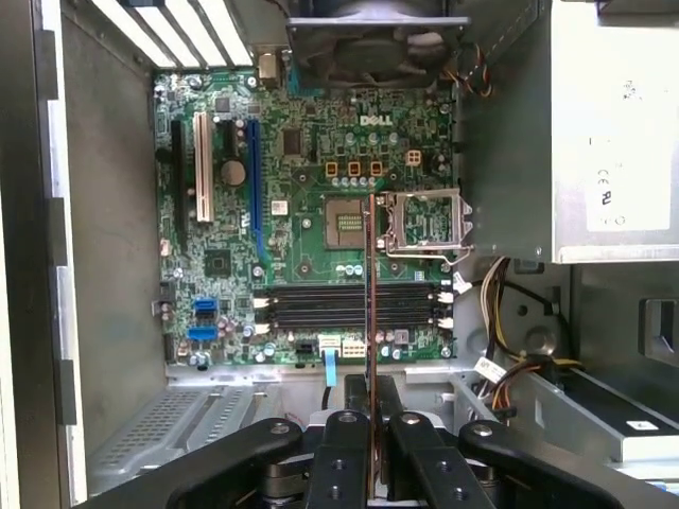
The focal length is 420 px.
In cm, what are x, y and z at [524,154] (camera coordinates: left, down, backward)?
(-10.5, -6.0, -23.8)

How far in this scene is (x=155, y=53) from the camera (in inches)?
12.29

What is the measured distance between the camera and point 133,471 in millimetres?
227

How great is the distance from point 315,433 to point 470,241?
246 mm

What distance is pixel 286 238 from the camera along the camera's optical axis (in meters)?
0.350

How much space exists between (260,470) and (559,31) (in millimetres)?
231

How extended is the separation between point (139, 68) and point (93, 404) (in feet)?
0.809

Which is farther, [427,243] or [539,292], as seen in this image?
[539,292]

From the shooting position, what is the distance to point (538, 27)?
0.216 meters

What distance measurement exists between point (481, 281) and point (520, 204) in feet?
0.404

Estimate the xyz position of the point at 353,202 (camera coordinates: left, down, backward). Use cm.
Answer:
(-1.1, -4.7, -34.7)

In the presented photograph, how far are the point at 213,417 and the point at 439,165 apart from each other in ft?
0.844

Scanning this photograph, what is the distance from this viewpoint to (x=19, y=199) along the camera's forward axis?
189mm

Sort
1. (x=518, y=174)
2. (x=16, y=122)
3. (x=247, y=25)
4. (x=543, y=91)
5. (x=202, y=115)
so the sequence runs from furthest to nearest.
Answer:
1. (x=202, y=115)
2. (x=247, y=25)
3. (x=518, y=174)
4. (x=543, y=91)
5. (x=16, y=122)

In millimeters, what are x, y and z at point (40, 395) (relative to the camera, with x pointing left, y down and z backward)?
(142, 65, -197)

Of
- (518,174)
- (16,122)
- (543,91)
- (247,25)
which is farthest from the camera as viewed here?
(247,25)

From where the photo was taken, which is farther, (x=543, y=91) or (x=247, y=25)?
(x=247, y=25)

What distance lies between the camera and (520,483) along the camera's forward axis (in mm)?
96

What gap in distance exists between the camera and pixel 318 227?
35.0 cm

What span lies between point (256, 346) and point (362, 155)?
183 mm

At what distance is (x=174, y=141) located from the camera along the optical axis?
336 mm

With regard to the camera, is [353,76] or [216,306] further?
[216,306]

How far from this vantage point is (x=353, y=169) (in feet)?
1.120
